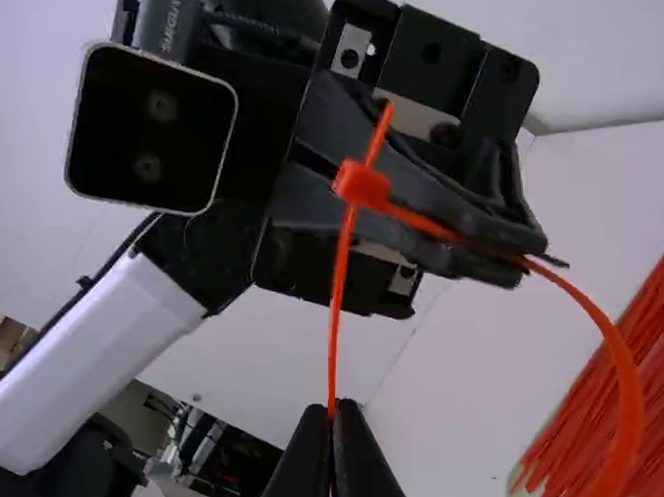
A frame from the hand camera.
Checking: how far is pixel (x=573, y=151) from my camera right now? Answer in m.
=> 0.73 meters.
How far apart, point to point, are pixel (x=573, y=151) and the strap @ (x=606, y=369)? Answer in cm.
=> 41 centimeters.
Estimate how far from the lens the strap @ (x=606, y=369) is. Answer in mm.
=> 460 millimeters.
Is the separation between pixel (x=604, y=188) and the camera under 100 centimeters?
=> Yes.
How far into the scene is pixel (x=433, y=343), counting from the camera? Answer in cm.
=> 80 centimeters.
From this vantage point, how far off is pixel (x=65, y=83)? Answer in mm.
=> 746 millimeters.
